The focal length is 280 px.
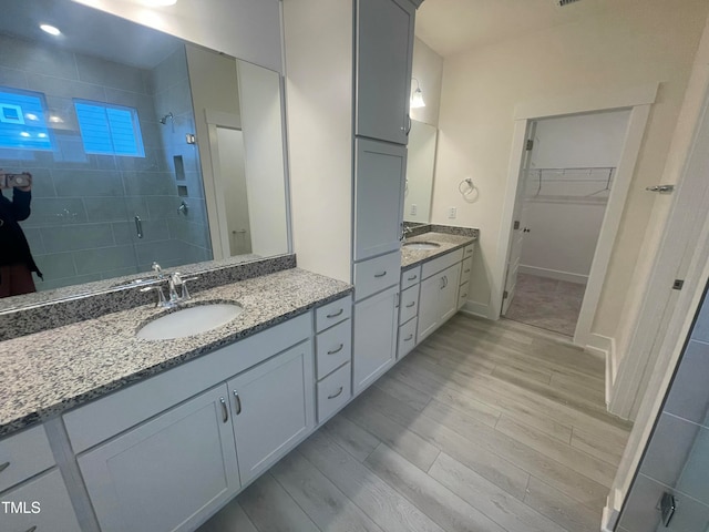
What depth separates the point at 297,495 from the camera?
1.32 m

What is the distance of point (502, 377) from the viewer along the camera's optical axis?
215cm

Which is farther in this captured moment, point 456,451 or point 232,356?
point 456,451

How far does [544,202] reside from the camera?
4.38 metres

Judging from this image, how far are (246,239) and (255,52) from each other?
3.20 ft

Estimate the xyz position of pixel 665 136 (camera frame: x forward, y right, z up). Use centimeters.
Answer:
(198, 218, 90)

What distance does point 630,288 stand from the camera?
224 centimetres

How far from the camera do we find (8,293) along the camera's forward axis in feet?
3.34

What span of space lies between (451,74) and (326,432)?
3313 mm

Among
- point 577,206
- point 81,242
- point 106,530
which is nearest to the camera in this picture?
point 106,530

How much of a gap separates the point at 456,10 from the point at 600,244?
7.02ft

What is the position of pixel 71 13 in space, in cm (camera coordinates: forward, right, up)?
(101, -101, 90)

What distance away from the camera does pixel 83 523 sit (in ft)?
2.62

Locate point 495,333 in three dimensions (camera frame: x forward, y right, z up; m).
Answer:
(2.79, 1.39, -0.66)

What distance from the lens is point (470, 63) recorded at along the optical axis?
8.90ft

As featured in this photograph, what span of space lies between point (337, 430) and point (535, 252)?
4359 millimetres

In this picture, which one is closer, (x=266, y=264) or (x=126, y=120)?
(x=126, y=120)

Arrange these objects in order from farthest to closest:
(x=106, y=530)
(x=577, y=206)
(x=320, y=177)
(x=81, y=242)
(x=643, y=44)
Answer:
1. (x=577, y=206)
2. (x=643, y=44)
3. (x=320, y=177)
4. (x=81, y=242)
5. (x=106, y=530)

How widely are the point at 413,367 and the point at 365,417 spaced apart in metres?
0.65

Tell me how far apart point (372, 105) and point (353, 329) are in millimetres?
1194

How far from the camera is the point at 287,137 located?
64.6 inches

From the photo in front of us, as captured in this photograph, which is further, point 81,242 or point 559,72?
point 559,72

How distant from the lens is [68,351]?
898mm
